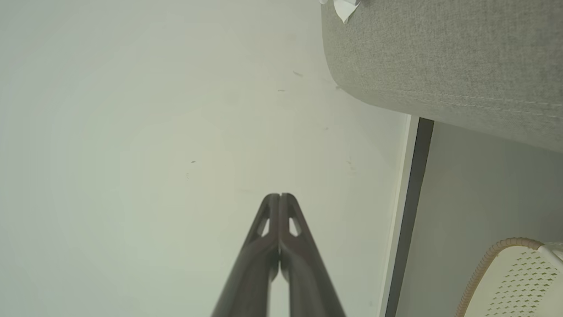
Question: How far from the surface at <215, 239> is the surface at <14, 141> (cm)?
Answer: ~48.6 cm

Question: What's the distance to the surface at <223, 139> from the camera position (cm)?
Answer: ~62.4 cm

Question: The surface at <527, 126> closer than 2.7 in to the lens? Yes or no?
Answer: No

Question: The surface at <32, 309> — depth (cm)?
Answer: ~69.8 cm

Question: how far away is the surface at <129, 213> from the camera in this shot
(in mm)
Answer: ~650 mm

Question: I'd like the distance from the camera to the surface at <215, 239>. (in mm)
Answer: ~697 mm

